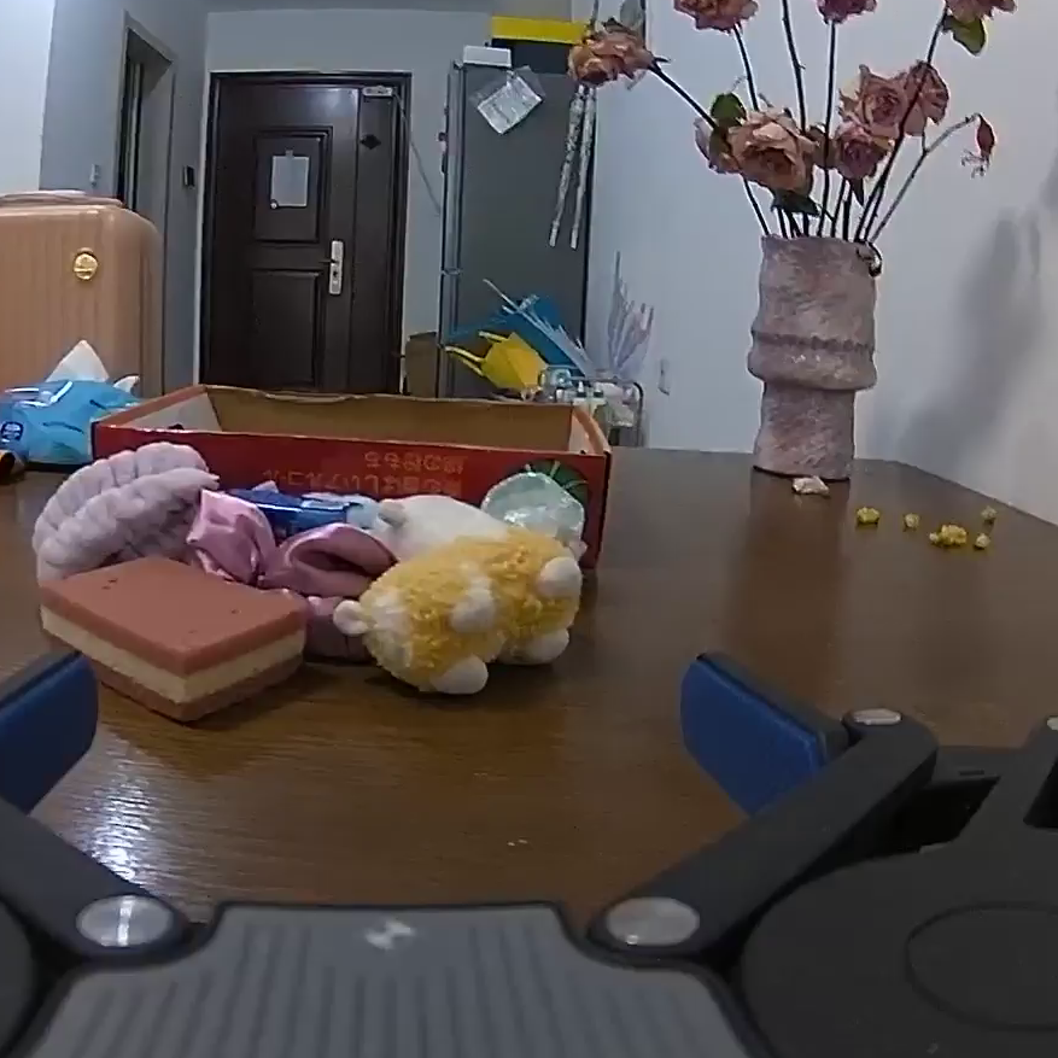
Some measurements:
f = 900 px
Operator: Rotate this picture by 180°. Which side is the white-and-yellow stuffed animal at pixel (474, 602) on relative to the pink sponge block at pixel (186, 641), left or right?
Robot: left
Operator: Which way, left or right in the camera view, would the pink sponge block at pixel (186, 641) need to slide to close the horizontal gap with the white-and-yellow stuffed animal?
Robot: right
